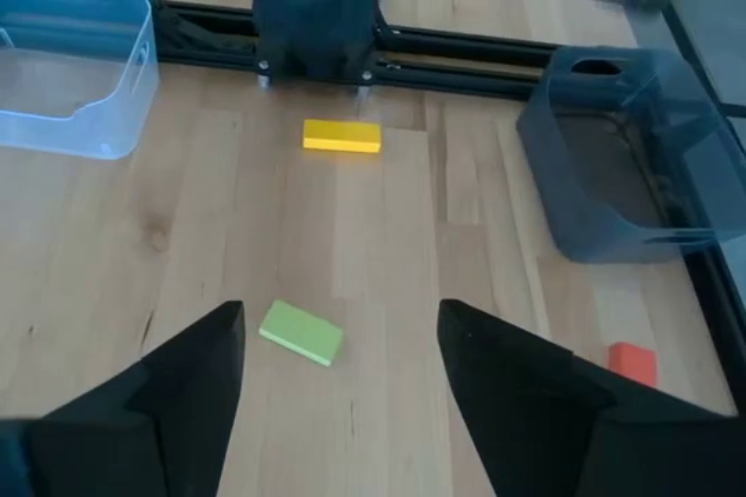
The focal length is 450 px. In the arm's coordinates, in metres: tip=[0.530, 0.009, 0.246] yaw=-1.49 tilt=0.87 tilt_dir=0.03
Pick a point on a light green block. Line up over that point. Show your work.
Light green block: pixel (304, 333)
Going straight down, the gripper lands at: (302, 436)
Error right in the image ≈ 0.001 m
Error up in the image ≈ 0.074 m
Image right, in the arm's axes = (cos(yaw), sin(yaw)) = (cos(-1.49), sin(-1.49)) = (0.081, -0.997)
Image up, in the arm's axes = (-sin(yaw), cos(yaw)) = (0.997, 0.081)
Move = error right × image right + error up × image up = 0.001 × (0.081, -0.997) + 0.074 × (0.997, 0.081) = (0.074, 0.005) m
Goal = tip + move = (0.530, 0.009) + (0.074, 0.005) = (0.604, 0.014) m
Distance to move = √(0.074² + 0.005²) = 0.074 m
Lined up before moving (within 0.02 m)? 0.074 ≥ 0.02, so no
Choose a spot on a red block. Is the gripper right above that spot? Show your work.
Red block: pixel (630, 359)
Going straight down, the gripper lands at: (302, 436)
Error right in the image ≈ 0.265 m
Error up in the image ≈ 0.057 m
Image right, in the arm's axes = (cos(yaw), sin(yaw)) = (cos(-1.49), sin(-1.49)) = (0.081, -0.997)
Image up, in the arm's axes = (-sin(yaw), cos(yaw)) = (0.997, 0.081)
Move = error right × image right + error up × image up = 0.265 × (0.081, -0.997) + 0.057 × (0.997, 0.081) = (0.078, -0.260) m
Goal = tip + move = (0.530, 0.009) + (0.078, -0.260) = (0.608, -0.251) m
Distance to move = √(0.078² + (-0.260)²) = 0.271 m
Lined up (within 0.02 m)? 0.271 ≥ 0.02, so no
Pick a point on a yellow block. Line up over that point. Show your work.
Yellow block: pixel (329, 135)
Going straight down, the gripper lands at: (302, 436)
Error right in the image ≈ 0.024 m
Error up in the image ≈ 0.271 m
Image right, in the arm's axes = (cos(yaw), sin(yaw)) = (cos(-1.49), sin(-1.49)) = (0.081, -0.997)
Image up, in the arm's axes = (-sin(yaw), cos(yaw)) = (0.997, 0.081)
Move = error right × image right + error up × image up = 0.024 × (0.081, -0.997) + 0.271 × (0.997, 0.081) = (0.272, -0.002) m
Goal = tip + move = (0.530, 0.009) + (0.272, -0.002) = (0.802, 0.007) m
Distance to move = √(0.272² + (-0.002)²) = 0.272 m
Lined up before moving (within 0.02 m)? 0.272 ≥ 0.02, so no
